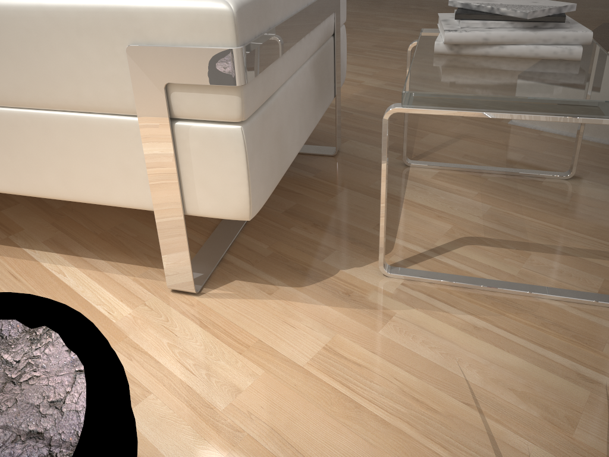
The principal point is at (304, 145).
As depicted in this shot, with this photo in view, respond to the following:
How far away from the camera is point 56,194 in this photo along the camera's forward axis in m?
1.03

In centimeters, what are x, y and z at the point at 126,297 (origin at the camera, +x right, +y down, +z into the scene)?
(-36, 30, 104)

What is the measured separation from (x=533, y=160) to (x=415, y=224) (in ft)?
1.73

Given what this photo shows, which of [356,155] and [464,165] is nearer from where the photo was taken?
[464,165]

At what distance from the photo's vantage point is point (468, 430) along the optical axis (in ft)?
2.46

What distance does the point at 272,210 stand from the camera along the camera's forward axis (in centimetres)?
133

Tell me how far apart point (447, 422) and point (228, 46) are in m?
0.65

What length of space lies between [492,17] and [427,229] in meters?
0.50

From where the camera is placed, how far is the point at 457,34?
3.55 ft

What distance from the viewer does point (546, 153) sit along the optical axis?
5.20ft

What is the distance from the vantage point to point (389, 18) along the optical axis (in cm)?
368

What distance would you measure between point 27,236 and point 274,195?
61 cm

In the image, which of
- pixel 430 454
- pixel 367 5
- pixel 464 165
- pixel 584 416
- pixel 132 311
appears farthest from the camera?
pixel 367 5

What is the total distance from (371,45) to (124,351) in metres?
2.35

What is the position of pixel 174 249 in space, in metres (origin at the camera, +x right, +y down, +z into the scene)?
(-0.25, 0.20, 1.00)

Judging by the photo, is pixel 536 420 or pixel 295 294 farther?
pixel 295 294

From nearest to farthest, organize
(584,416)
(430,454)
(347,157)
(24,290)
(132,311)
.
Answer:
(430,454), (584,416), (132,311), (24,290), (347,157)

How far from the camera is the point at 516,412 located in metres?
0.77

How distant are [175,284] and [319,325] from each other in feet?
0.98

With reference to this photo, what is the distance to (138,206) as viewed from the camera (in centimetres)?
98

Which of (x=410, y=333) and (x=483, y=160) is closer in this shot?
(x=410, y=333)

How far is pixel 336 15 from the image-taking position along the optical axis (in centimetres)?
144

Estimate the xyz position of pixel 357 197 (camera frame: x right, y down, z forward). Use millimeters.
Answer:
(139, 138, 1378)
